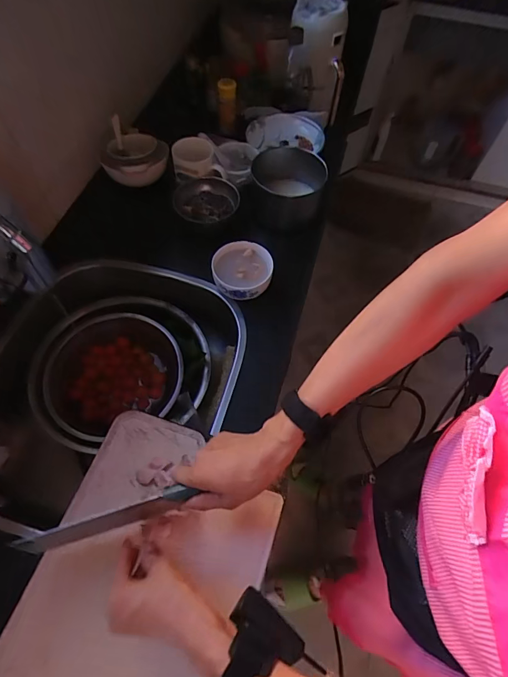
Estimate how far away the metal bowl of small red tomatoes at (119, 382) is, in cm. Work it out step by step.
Endpoints: (42, 378), (183, 378)
True size ≈ 24.8 cm
Size in the image = 183 - 42 = 141 px
Focal length ≈ 380 px
Depth = focal length * true size / size in the image = 380 * 24.8 / 141 = 66.8 cm
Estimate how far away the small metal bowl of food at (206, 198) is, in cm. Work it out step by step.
Endpoints: (172, 201), (239, 201)
True size ≈ 12.7 cm
Size in the image = 239 - 172 = 67 px
Depth = focal length * true size / size in the image = 380 * 12.7 / 67 = 72.0 cm
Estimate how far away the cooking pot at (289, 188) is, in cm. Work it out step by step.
Endpoints: (288, 146), (288, 230)
True size ≈ 16.5 cm
Size in the image = 230 - 146 = 84 px
Depth = focal length * true size / size in the image = 380 * 16.5 / 84 = 74.6 cm
